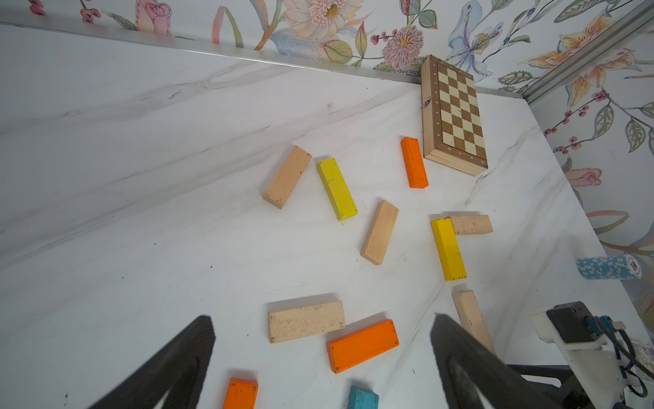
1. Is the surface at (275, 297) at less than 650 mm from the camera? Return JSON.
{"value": true}
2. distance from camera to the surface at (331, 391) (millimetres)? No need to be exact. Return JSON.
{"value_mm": 258}
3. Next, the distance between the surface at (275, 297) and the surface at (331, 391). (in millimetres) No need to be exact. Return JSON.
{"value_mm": 115}
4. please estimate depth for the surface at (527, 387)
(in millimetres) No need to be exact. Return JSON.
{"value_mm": 61}
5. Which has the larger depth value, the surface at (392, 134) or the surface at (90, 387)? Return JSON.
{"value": "surface at (392, 134)"}
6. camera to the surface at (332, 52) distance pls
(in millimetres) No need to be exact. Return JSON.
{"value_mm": 458}
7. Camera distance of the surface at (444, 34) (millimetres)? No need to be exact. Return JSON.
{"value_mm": 476}
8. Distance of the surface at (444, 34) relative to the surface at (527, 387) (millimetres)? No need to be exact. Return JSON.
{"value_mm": 588}
